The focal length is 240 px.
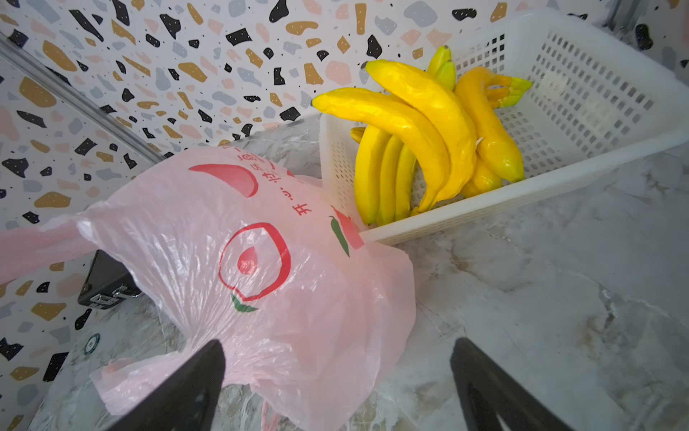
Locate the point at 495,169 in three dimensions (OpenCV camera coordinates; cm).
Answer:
(17.3, -4.6, 26.8)

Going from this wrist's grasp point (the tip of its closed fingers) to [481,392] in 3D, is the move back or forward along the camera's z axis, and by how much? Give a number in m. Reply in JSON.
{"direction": "back", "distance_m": 0.017}

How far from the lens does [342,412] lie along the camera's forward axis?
182mm

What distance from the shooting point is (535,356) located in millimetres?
242

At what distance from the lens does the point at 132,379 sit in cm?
19.7

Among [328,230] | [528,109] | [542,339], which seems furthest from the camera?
[528,109]

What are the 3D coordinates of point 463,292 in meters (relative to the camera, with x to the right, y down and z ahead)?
(0.151, 0.089, 0.295)

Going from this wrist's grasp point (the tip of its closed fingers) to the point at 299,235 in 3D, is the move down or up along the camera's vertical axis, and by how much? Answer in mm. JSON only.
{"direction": "up", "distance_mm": 35}

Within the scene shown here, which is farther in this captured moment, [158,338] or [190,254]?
[158,338]

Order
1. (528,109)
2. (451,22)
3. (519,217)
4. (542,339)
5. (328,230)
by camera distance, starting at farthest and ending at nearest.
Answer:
(451,22) → (528,109) → (519,217) → (542,339) → (328,230)

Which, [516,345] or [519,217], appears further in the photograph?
[519,217]

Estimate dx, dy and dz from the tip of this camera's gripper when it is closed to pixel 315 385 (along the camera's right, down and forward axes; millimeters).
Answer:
(-17, 65, 78)

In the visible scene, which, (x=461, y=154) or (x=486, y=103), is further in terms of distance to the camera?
(x=486, y=103)

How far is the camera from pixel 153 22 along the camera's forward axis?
0.51m

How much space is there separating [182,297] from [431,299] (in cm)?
26.8

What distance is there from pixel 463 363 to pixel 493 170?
24.3 cm

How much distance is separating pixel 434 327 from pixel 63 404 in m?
0.72

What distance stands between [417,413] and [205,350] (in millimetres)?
266

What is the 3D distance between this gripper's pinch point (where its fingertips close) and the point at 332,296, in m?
0.09

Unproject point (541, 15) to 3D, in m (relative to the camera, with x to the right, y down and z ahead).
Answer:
(0.269, -0.245, 0.319)

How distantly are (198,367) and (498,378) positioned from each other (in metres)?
0.09

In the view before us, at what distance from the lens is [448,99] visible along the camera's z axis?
0.25 meters

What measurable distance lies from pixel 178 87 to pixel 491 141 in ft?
2.38

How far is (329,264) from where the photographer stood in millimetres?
191

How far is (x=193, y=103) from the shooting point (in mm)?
659

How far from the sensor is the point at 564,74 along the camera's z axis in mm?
302

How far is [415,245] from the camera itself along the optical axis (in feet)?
1.13
